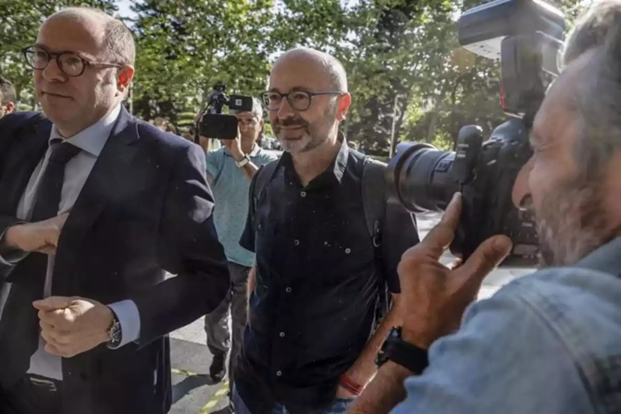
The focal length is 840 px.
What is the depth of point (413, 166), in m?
1.23
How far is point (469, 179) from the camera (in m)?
1.07
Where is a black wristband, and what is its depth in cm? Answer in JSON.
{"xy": [402, 353], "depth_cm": 104.8}
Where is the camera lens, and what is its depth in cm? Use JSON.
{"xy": [424, 177], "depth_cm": 120.1}
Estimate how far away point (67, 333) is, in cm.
133.3
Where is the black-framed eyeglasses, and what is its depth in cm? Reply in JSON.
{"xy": [62, 61], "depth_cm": 148.6}
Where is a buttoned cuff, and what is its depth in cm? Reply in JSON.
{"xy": [127, 321], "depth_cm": 140.9}
